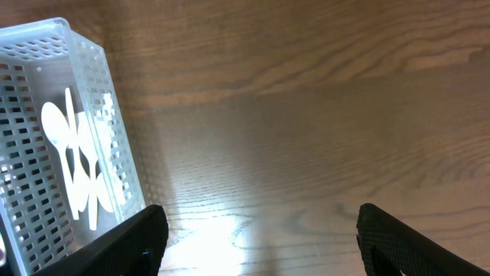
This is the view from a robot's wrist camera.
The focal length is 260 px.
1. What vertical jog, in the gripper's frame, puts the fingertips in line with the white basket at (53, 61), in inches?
0.3 inches up.
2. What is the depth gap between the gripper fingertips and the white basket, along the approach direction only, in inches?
About 11.1 inches.
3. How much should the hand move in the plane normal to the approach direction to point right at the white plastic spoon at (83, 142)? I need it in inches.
9.4 inches to the left; 3.7 inches down.
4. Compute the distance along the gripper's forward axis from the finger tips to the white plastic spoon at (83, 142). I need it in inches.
About 9.5 inches.
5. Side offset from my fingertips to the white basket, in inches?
10.9 inches to the left.
